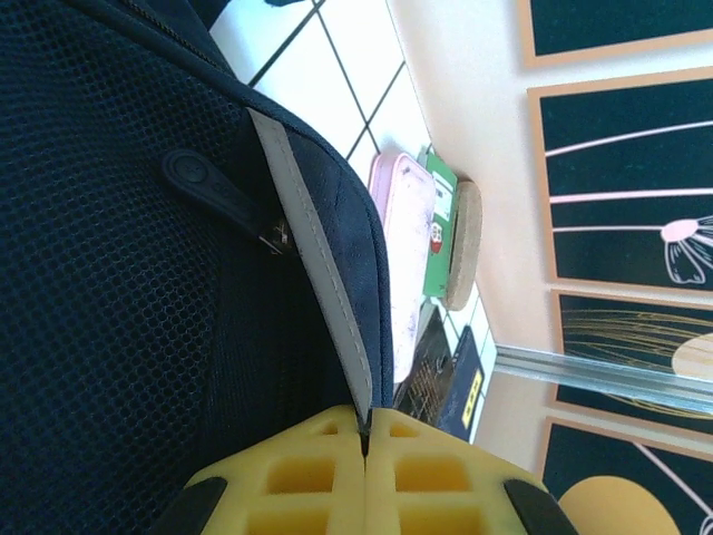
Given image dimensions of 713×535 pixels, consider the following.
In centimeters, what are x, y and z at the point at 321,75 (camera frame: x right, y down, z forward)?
(-2.4, -14.2, 31.9)

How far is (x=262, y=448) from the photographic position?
0.073 m

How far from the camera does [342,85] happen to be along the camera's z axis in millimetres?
342

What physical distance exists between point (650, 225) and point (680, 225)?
29mm

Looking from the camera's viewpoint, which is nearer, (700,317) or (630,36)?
(630,36)

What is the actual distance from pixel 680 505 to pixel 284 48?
2.752 feet

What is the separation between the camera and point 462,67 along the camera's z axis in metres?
0.434

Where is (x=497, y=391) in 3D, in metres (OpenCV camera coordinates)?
(0.286, 0.243, 0.877)

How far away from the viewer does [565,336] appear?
2.532 ft

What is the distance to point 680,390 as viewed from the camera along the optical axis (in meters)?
0.740

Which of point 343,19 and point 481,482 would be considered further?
point 343,19

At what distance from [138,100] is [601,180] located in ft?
1.610

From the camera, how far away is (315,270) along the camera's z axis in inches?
3.73

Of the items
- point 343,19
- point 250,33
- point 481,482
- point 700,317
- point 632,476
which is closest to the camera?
point 481,482

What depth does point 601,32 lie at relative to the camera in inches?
14.47

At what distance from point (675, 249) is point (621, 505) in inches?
17.31

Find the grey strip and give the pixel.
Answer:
[314,240]

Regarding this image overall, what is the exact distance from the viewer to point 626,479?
0.716 m
